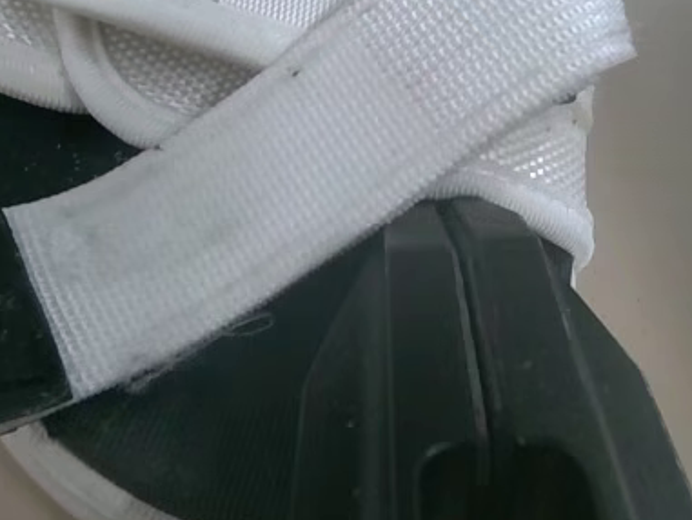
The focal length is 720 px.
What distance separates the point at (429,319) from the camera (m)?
Along the camera's viewing axis, the point at (429,319) is 0.065 m out.
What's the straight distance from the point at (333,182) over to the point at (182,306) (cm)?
Taking depth into account, the point at (333,182) and the point at (182,306) are 2.3 cm apart.
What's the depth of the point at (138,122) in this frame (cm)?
The camera sees the point at (138,122) at a depth of 9.9 cm.
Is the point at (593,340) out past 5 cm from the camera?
yes
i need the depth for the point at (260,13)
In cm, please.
The distance from the camera to the point at (260,13) is 9.0 cm.
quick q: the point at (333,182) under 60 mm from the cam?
no
